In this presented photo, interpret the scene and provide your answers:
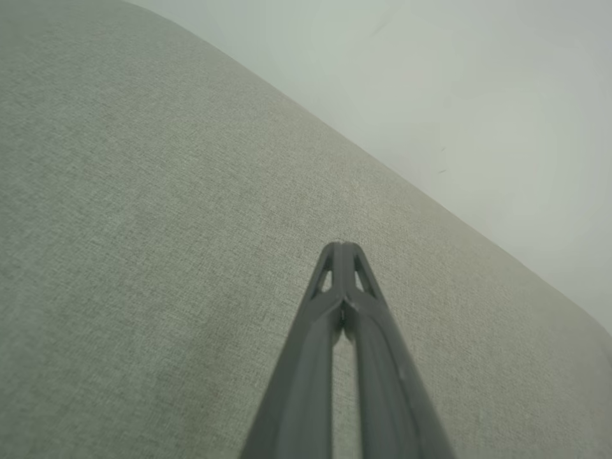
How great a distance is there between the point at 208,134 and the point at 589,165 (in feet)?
2.364

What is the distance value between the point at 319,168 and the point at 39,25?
0.262 meters

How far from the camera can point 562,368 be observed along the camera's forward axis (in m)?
0.314

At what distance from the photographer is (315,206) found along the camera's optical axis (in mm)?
266

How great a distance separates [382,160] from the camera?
647 mm

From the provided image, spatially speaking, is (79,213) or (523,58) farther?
(523,58)

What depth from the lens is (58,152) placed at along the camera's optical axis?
0.188m

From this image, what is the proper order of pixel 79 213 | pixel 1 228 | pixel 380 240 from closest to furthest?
pixel 1 228, pixel 79 213, pixel 380 240

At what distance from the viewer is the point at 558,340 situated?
35.3 cm

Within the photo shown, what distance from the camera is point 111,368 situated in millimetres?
136

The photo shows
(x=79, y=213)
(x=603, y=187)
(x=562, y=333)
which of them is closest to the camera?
(x=79, y=213)

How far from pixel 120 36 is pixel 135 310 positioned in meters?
0.295

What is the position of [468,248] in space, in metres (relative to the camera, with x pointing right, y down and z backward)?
(0.216, 0.025, -0.392)

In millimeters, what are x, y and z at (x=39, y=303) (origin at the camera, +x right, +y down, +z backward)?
(-116, 32, -138)

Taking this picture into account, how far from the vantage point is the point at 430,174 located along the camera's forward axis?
25.39 inches

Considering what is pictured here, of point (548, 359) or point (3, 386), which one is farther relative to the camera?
point (548, 359)

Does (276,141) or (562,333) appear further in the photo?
(562,333)

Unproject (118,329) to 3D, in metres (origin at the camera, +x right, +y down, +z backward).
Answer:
(-0.086, 0.047, -0.146)

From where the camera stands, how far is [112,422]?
126 millimetres

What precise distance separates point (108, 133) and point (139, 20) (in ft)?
0.785

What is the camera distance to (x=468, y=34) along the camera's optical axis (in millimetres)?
499

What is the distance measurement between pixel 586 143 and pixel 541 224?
0.191 meters

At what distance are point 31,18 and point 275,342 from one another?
0.334m
